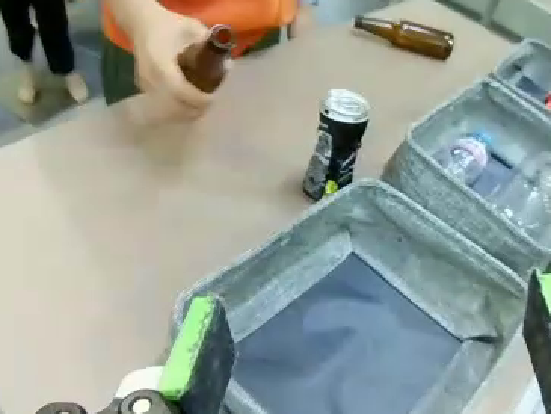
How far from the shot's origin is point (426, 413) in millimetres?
464

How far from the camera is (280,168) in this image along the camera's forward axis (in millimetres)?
679

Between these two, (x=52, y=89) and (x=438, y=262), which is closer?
(x=438, y=262)

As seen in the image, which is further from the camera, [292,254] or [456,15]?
[456,15]

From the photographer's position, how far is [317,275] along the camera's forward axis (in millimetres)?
558

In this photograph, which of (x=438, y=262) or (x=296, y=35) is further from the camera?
(x=296, y=35)

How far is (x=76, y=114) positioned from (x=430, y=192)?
1.702 meters

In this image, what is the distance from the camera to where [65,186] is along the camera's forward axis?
1.902 feet

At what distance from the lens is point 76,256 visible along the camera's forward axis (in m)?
0.523

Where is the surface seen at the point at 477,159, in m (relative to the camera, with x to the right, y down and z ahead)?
(0.271, -0.060, 0.699)

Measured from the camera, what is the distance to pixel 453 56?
1021 mm

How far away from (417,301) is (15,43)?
1.859 m

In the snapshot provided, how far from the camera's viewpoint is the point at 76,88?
1.995 metres

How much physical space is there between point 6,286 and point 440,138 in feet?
1.900

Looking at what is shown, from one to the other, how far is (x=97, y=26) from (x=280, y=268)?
2066mm

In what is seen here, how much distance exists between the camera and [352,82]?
85.9 centimetres

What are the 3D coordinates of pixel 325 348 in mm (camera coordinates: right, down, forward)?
(46, 133, 502)

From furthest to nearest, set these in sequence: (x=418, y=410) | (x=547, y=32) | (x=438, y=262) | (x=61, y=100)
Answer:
(x=547, y=32)
(x=61, y=100)
(x=438, y=262)
(x=418, y=410)

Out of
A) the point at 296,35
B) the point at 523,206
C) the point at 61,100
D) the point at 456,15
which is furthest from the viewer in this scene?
the point at 61,100

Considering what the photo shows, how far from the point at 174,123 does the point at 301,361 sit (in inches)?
14.26

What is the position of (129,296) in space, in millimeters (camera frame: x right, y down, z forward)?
(-139, 87, 506)

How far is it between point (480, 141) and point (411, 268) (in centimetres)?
26.8

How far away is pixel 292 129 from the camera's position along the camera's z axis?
29.16 inches
